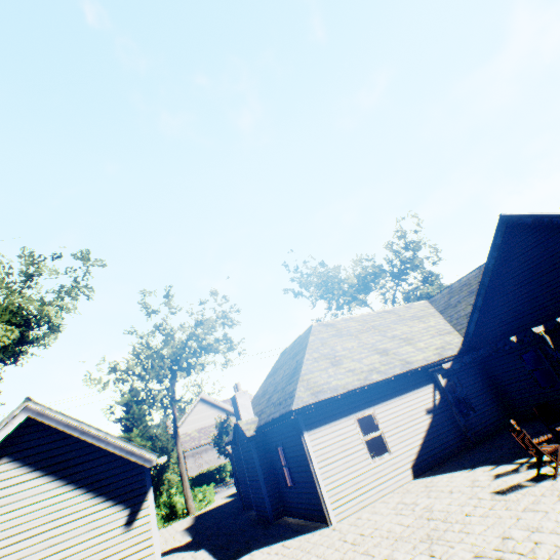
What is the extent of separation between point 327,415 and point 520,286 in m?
9.85

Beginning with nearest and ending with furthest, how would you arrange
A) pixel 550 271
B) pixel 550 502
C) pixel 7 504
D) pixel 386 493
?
pixel 550 502, pixel 7 504, pixel 386 493, pixel 550 271

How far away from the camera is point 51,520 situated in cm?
822

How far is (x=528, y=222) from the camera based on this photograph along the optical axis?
12826 millimetres

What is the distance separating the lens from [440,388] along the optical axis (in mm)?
14233

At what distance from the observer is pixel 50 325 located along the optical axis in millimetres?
27747

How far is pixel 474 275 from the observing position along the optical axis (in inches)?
793

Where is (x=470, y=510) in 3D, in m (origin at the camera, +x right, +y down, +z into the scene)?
(4.40, 5.32, 7.66)

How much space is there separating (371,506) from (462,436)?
5.33 metres

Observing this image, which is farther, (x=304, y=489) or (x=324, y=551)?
(x=304, y=489)

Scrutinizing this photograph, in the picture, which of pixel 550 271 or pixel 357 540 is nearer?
pixel 357 540

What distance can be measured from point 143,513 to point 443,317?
1821cm

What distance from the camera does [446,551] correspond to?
631cm

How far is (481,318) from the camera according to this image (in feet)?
50.7

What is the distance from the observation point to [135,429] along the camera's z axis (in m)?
40.4

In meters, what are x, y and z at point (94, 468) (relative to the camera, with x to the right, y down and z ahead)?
(-4.90, 5.00, 8.97)

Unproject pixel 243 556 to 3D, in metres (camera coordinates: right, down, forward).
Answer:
(-1.12, 8.61, 10.51)

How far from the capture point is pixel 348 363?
571 inches

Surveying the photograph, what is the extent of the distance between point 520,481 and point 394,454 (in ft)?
14.7

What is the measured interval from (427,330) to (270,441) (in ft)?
33.8

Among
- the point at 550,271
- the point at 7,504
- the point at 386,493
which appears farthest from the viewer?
the point at 550,271

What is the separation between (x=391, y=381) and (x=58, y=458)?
11.0m

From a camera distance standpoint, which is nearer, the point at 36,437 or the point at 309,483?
the point at 36,437
